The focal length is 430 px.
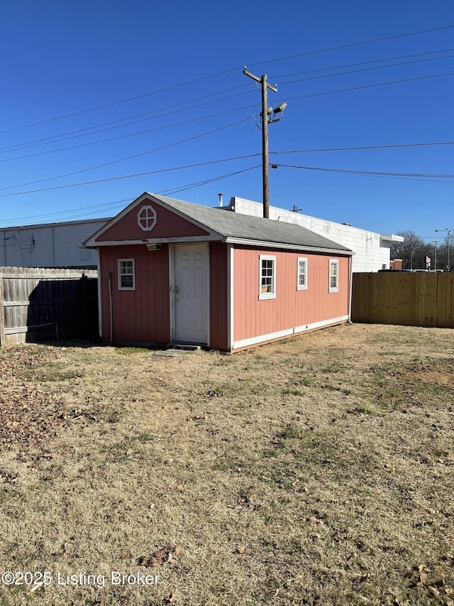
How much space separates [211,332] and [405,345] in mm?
4892

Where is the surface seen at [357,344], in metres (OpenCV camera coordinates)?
(3.31, 1.07, 10.88)

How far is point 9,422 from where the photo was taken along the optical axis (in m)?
5.14

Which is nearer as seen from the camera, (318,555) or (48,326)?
(318,555)

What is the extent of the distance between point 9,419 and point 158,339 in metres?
5.55

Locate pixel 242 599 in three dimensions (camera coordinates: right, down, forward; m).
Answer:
(0.08, 1.63, 2.35)

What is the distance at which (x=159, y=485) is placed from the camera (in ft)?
11.8

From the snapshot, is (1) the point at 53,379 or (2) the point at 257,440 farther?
(1) the point at 53,379

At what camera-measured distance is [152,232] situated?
10.4 meters

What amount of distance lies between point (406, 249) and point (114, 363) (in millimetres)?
72093

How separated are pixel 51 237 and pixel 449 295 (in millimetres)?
22409

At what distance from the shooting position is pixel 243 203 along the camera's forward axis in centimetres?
1712

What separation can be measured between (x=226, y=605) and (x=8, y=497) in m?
2.07

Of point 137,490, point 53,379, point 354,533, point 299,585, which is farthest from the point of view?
point 53,379

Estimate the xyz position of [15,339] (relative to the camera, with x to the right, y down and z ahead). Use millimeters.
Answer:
(-5295, 908, 10719)

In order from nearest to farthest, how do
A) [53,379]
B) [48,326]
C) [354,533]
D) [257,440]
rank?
[354,533] < [257,440] < [53,379] < [48,326]

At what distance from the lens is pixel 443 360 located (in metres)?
8.65

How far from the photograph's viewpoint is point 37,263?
90.2ft

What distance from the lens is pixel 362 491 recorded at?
347 centimetres

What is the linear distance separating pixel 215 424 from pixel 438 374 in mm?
4555

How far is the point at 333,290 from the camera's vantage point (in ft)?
48.2

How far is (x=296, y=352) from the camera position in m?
9.81

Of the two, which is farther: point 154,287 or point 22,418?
point 154,287
